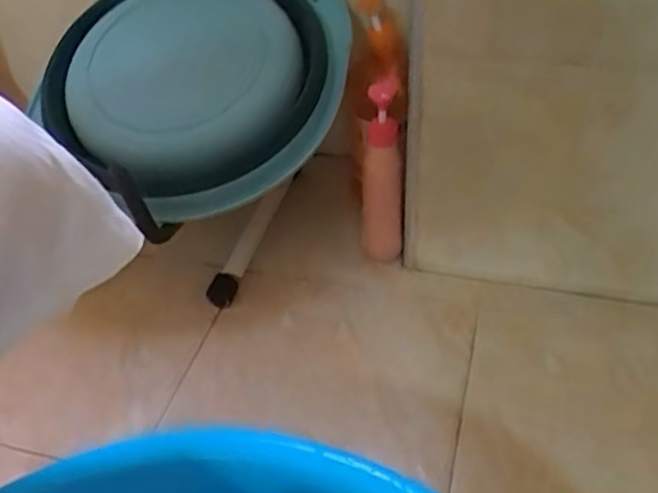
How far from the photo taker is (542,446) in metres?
0.635

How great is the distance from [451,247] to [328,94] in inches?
9.27

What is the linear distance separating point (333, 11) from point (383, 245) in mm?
285

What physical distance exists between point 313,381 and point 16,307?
431 mm

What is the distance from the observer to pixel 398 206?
786mm

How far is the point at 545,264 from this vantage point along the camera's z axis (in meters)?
0.786

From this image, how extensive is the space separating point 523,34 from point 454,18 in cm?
7.7

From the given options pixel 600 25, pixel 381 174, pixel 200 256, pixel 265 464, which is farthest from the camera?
pixel 200 256

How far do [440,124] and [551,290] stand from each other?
10.44 inches

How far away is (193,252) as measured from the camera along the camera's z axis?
35.18 inches

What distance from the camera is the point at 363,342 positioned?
75.3 cm

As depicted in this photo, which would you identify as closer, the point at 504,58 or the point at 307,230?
the point at 504,58

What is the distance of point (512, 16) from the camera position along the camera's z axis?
572 mm

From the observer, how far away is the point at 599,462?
2.065 feet

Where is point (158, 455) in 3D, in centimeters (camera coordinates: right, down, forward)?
(-11.7, 14.3, 46.1)

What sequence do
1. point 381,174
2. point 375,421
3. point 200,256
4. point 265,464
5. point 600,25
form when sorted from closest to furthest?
point 265,464 < point 600,25 < point 375,421 < point 381,174 < point 200,256

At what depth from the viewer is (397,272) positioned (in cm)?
83.2

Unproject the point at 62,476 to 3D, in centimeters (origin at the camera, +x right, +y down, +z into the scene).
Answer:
(-18.0, 15.5, 45.3)

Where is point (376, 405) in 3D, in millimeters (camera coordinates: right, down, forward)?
(48, 163, 688)

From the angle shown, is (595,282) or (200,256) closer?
(595,282)

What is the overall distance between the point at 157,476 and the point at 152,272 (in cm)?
45.4

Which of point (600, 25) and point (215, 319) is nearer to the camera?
point (600, 25)

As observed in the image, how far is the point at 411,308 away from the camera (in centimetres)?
76.7
